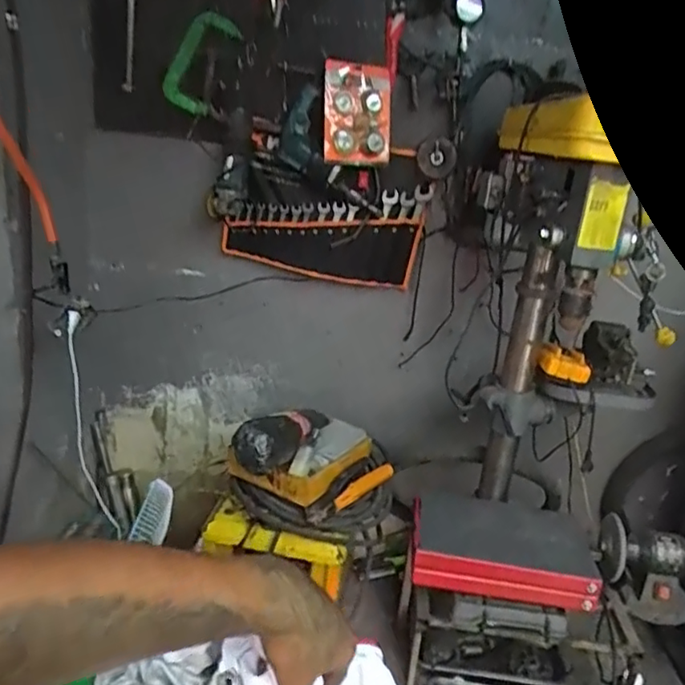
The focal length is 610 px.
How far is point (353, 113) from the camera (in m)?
1.393
